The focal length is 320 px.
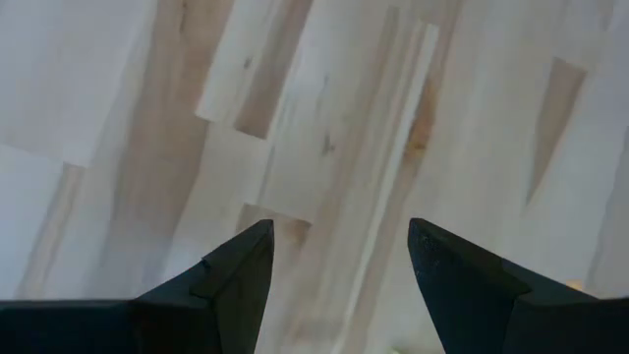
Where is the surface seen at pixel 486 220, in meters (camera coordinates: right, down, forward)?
(0.123, 0.030, 0.230)

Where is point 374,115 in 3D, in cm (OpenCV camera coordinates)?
(3.9, -4.3, 21.1)

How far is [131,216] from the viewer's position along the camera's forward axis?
182 millimetres

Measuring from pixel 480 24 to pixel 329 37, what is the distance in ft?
0.369

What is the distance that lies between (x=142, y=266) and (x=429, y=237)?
0.167 metres

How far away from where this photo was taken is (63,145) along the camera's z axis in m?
0.175

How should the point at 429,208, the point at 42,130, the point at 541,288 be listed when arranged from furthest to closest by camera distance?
the point at 429,208 → the point at 42,130 → the point at 541,288

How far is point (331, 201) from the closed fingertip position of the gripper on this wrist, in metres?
0.097

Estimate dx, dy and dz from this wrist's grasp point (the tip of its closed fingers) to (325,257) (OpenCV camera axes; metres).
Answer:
(-0.004, 0.031, 0.097)

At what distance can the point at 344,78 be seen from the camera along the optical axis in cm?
20.6

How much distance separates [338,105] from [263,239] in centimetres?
13.7

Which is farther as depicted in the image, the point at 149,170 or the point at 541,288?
the point at 149,170

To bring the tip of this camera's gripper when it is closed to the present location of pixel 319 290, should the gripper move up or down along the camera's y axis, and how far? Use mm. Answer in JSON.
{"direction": "down", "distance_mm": 52}

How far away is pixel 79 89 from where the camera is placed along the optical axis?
0.576 ft

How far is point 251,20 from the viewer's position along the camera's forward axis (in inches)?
7.63

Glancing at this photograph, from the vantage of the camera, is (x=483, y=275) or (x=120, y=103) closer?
(x=483, y=275)

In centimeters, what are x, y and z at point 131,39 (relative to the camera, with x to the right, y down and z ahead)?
(-10.6, -8.0, 18.0)

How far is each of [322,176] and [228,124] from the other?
0.066 metres

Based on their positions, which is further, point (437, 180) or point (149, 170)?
point (437, 180)

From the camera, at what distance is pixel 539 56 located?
236 mm

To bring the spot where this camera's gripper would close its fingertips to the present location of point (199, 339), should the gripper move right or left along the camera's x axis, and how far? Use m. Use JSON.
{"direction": "left", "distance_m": 0.030}

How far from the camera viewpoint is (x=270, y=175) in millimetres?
198

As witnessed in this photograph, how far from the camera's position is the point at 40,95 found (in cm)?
17.2

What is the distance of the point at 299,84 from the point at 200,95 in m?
0.060

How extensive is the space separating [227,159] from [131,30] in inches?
3.57

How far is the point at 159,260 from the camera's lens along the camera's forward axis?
186 millimetres

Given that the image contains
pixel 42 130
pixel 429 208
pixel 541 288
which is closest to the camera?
pixel 541 288
